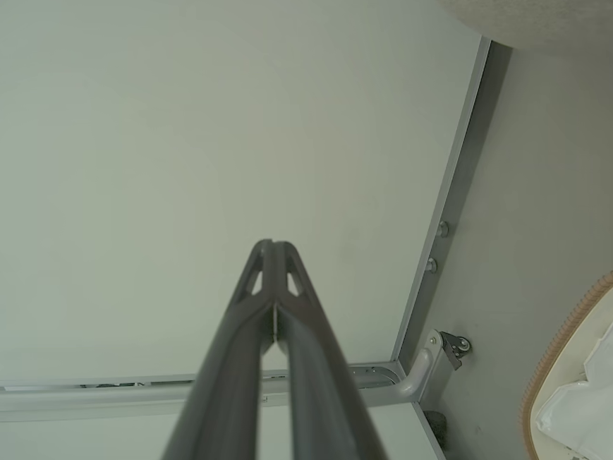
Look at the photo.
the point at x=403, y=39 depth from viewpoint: 581 mm.
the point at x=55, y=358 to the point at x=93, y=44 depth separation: 264 mm.
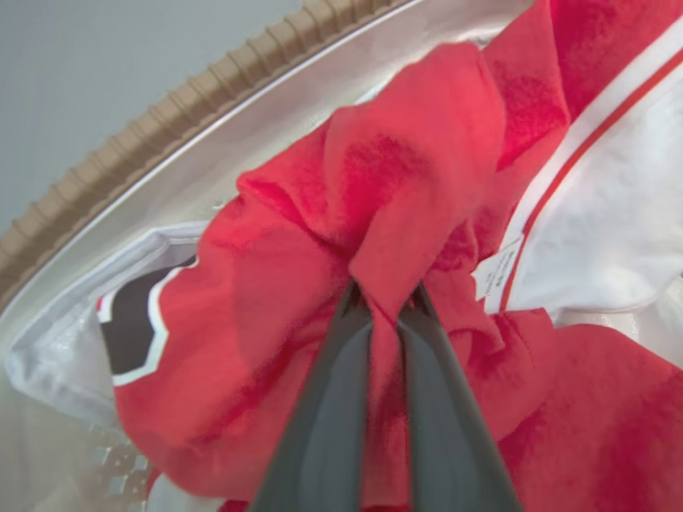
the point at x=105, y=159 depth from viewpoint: 101 mm.
